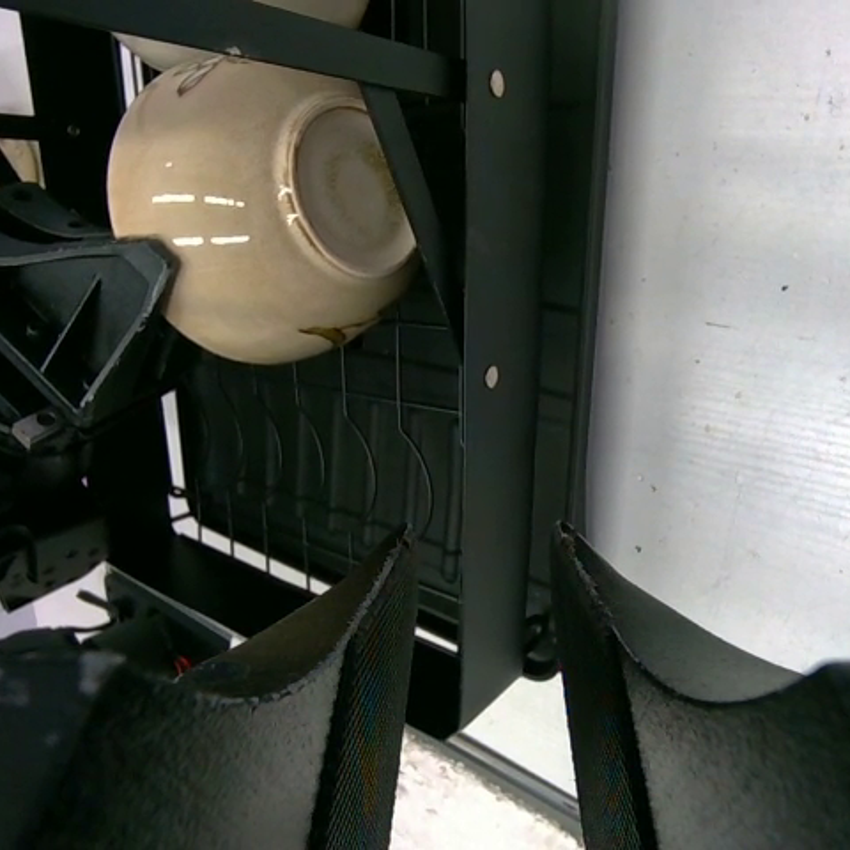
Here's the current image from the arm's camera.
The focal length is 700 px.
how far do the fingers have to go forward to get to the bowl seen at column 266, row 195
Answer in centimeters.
approximately 11.8 centimeters

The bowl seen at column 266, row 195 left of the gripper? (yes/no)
yes

